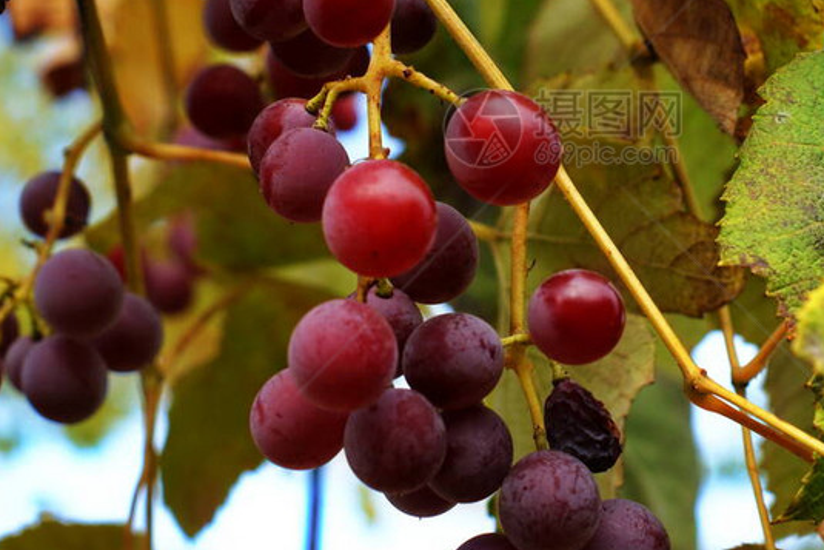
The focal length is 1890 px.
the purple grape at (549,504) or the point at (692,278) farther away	the point at (692,278)
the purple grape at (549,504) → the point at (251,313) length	20.2 centimeters
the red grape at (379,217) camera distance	25.6 centimeters
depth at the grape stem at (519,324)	28.9 centimeters
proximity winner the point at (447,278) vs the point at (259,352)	the point at (447,278)
